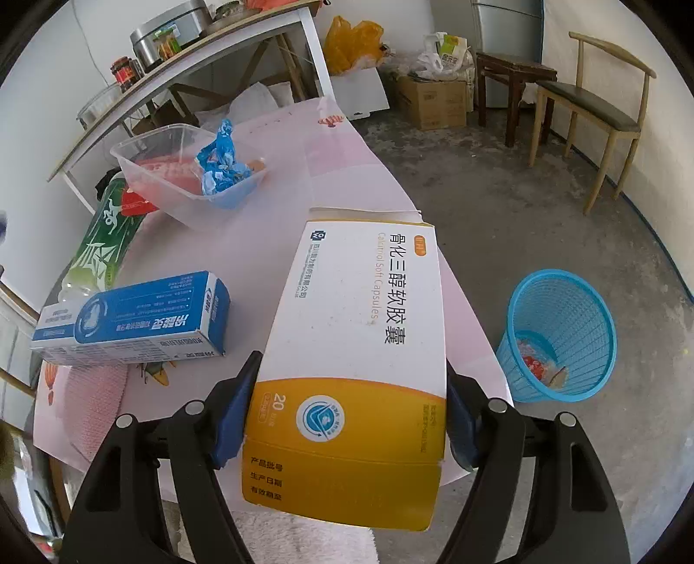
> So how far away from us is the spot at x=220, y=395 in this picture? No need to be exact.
3 inches
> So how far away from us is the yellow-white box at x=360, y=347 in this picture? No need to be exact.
4 inches
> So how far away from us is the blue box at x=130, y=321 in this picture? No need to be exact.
5 inches
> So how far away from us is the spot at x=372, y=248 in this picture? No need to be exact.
5 inches
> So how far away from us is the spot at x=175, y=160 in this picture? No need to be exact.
10 inches
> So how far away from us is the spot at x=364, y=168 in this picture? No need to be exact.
9 inches
